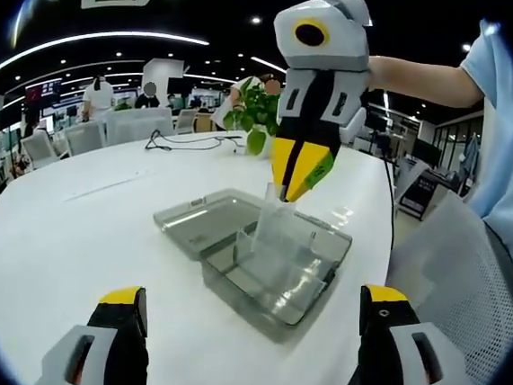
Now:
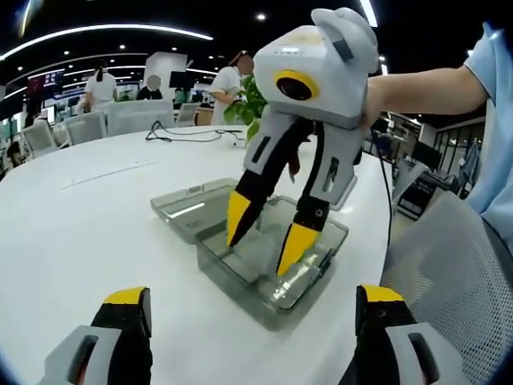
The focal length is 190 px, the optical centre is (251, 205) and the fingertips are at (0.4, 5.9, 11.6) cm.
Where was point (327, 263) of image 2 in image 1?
[332, 275]
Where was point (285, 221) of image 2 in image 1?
[289, 233]
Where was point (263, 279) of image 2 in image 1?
[267, 292]
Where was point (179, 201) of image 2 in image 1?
[181, 214]
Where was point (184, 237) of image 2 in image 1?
[189, 255]
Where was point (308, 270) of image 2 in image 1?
[313, 281]
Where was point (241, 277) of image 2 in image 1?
[245, 291]
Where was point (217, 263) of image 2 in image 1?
[221, 278]
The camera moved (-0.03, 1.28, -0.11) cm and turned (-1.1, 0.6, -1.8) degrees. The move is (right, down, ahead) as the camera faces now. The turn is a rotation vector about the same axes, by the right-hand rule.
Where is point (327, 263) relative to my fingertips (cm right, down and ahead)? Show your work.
Match in image 1: (332, 275)
Lens distortion: too large to triangulate
Depth ≈ 17.7 cm
Right of the camera ≈ 7.7 cm
Down from the camera ≈ 5.8 cm
Offset = (right, down, depth) - fingertips = (7.7, 5.8, 17.7) - (0.4, 5.9, 11.6) = (7.3, -0.1, 6.1) cm
Between the fingers? no
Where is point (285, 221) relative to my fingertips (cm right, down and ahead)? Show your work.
Match in image 1: (289, 233)
Lens distortion: small
With the camera's turn undone = (289, 233) rotated by (1.1, -0.6, 1.8) degrees = (286, 230)
Parallax in y = 230 - 221 = 9 px, too small to triangulate
Depth ≈ 29.0 cm
Right of the camera = (x - centre x) · depth / focal length = (285 - 251) · 29.0 / 190 = 5.2 cm
Down from the camera = (y - centre y) · depth / focal length = (221 - 205) · 29.0 / 190 = 2.4 cm
Offset = (right, down, depth) - fingertips = (5.2, 2.4, 29.0) - (0.4, 5.9, 11.6) = (4.8, -3.5, 17.4) cm
Between the fingers? no
